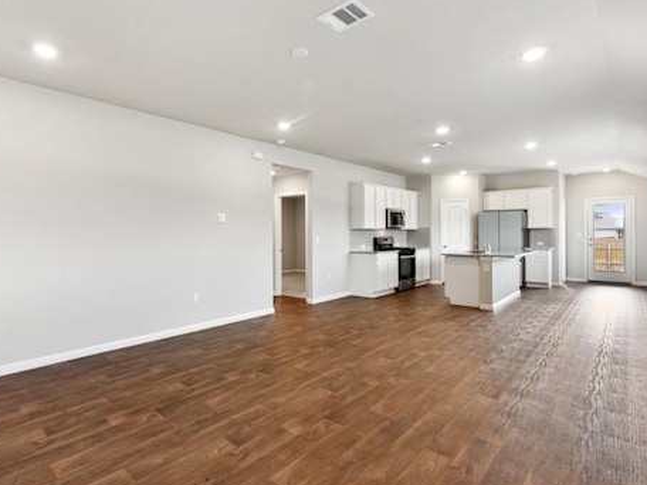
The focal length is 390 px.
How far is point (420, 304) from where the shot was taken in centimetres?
699

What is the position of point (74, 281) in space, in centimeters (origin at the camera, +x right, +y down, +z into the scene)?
(-256, 40, 379)

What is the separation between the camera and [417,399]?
3.07 meters

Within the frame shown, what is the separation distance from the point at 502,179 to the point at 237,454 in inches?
382

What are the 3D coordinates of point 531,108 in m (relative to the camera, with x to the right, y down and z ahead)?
(2.32, -1.52, 4.47)

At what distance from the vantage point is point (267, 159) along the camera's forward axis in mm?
5957

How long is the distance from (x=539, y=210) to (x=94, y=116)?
9205mm

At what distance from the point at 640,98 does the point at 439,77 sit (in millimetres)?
2151

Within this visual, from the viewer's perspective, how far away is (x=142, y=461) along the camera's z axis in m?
2.18

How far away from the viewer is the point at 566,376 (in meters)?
3.65

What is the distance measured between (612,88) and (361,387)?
12.0 ft

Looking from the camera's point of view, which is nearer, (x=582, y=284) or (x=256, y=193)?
(x=256, y=193)

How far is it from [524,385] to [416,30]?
2.95m

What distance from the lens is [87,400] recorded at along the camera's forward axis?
290 centimetres

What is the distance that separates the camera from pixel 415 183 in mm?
9975

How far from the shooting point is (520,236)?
923cm

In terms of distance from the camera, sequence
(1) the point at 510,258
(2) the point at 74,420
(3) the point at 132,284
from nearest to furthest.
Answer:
(2) the point at 74,420, (3) the point at 132,284, (1) the point at 510,258

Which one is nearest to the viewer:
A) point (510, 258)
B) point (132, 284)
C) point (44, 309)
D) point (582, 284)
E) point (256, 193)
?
point (44, 309)

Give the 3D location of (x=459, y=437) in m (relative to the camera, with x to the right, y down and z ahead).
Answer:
(0.84, 1.22, 2.54)

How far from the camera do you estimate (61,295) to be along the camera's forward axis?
12.1 ft

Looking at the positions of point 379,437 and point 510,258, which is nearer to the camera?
point 379,437

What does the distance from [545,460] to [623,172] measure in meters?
9.68

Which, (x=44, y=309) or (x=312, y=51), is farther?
(x=44, y=309)
